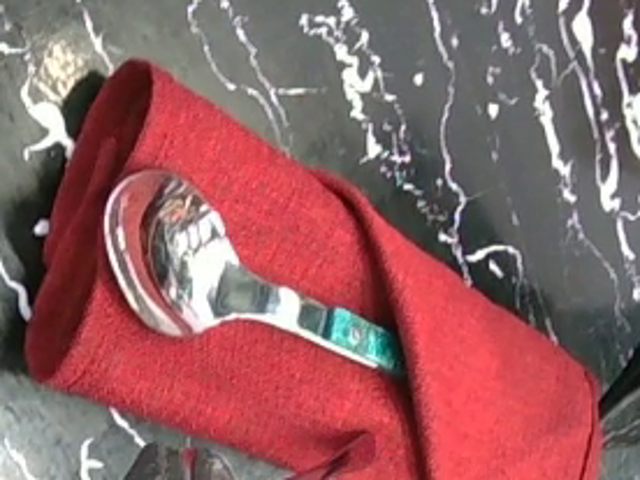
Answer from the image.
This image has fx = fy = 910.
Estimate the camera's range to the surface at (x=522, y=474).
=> 36.7 centimetres
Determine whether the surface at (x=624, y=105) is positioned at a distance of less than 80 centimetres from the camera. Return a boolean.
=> true
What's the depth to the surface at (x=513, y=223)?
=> 40.1 centimetres
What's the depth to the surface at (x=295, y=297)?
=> 28.1 centimetres
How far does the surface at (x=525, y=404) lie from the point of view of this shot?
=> 36.9 centimetres
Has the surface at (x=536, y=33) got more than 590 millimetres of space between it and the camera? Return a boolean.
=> false
